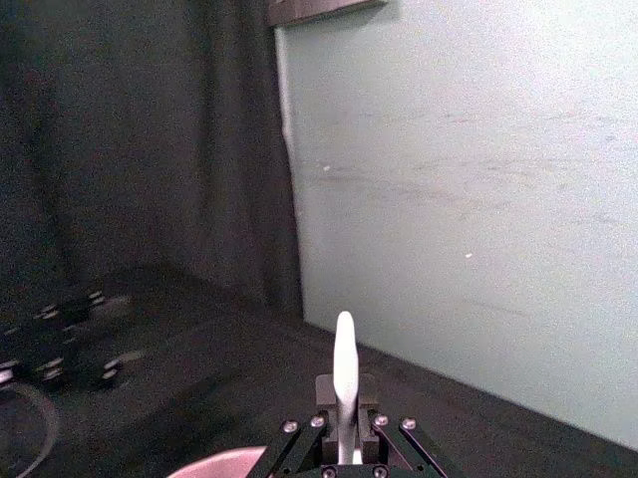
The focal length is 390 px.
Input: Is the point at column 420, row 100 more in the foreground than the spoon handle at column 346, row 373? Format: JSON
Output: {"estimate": false}
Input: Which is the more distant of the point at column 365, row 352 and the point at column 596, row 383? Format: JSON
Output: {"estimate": "point at column 596, row 383"}
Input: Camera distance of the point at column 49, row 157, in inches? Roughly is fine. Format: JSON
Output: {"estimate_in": 27}
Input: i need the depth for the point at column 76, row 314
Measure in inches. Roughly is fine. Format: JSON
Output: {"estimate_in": 15}
